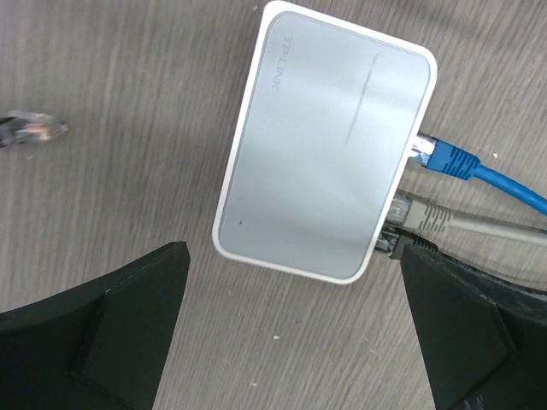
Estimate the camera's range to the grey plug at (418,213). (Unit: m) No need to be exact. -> 0.16 meters
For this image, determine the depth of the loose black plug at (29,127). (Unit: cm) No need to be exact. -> 15 centimeters
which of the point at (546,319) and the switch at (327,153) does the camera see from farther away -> the switch at (327,153)
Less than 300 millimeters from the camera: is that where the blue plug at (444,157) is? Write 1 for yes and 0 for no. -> 1
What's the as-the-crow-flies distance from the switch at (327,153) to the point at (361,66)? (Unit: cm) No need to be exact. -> 3 centimeters
